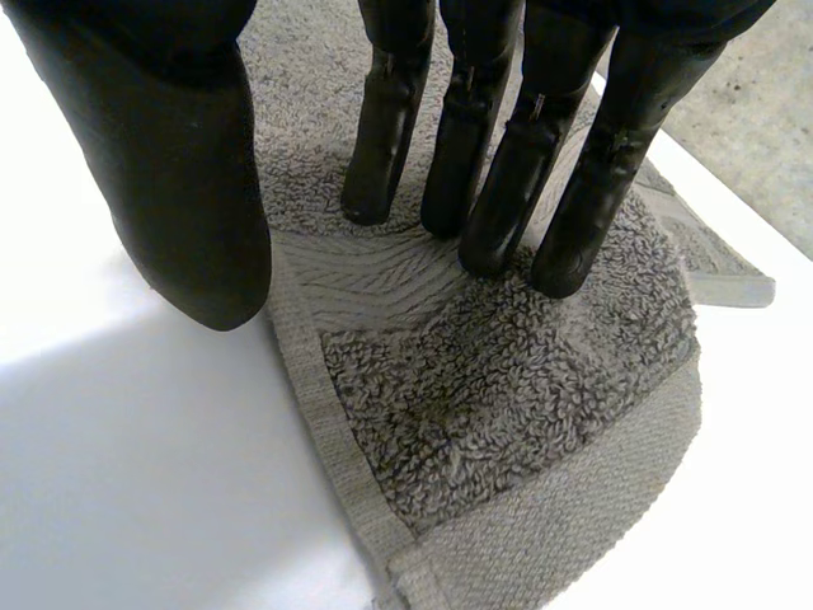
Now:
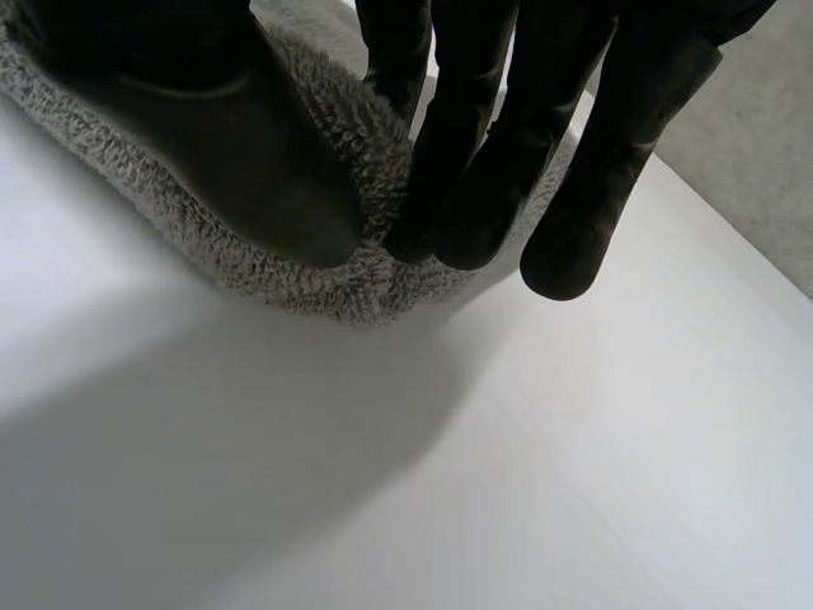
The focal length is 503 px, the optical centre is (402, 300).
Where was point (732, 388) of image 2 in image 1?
out of view
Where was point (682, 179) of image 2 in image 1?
[741, 200]
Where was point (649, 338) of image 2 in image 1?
[718, 358]
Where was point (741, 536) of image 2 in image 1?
out of view
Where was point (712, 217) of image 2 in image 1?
[776, 240]
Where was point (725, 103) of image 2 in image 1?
[791, 119]
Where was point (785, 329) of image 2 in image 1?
out of view
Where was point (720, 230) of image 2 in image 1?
[787, 253]
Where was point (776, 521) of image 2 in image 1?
out of view
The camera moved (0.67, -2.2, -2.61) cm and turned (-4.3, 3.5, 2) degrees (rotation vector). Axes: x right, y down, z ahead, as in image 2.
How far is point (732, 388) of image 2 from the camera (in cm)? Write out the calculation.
Match in image 1: out of view, so can't triangulate
Estimated depth ≈ 38.6 cm
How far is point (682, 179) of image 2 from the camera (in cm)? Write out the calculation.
Match in image 1: (741, 200)
Lens distortion: small
With the camera's turn undone = (741, 200) rotated by (4.3, -3.5, -2) degrees = (699, 154)
Disparity in y = 154 - 179 = -25 px
Pixels from centre = 154 - 300 = -146 px
Depth = (focal length · move down - pixels from centre · move ahead) / disparity = (503 · (-2.2) - (-146) · (-2.61)) / (-25) = (-1106.6 - 381.06) / (-25) = -1487.66 / (-25) = 59.5 cm
